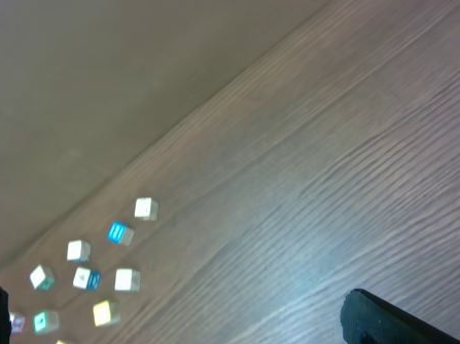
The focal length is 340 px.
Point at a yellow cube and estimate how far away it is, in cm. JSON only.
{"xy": [105, 309], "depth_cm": 54.3}
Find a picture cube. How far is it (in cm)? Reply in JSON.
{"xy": [128, 276], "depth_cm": 54.8}
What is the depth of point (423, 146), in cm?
45.2
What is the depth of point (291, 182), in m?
0.52
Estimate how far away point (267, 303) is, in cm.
47.0
